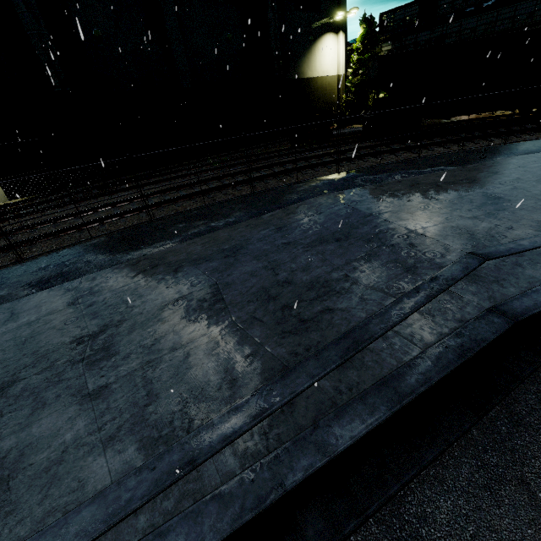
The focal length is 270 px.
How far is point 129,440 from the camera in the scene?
273cm

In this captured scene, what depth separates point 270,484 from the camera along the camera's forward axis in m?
2.24

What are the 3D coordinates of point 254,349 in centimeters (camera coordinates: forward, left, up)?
(355, 22, -104)

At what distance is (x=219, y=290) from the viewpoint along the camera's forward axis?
16.0 feet

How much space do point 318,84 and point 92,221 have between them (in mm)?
30119

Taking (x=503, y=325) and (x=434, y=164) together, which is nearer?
(x=503, y=325)

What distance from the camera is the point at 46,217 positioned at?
11766 millimetres

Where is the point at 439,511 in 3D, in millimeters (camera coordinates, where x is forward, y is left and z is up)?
(2164, -1349, -1931)

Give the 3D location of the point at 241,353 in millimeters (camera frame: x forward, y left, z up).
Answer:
(3516, 379, -1082)

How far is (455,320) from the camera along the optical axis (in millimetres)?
3518

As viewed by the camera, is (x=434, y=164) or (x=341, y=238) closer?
(x=341, y=238)

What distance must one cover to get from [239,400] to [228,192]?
9.52 m

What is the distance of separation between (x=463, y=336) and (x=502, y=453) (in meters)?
1.20

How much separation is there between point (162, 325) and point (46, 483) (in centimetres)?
210

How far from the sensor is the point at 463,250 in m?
4.89

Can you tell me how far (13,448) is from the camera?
2.83 m

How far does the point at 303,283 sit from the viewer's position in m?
4.68

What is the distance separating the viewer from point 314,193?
996cm

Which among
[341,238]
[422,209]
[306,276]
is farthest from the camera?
[422,209]

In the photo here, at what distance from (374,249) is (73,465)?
5.33 meters

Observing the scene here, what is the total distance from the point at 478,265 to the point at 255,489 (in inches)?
179

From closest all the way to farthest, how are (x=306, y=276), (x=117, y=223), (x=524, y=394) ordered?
(x=524, y=394), (x=306, y=276), (x=117, y=223)
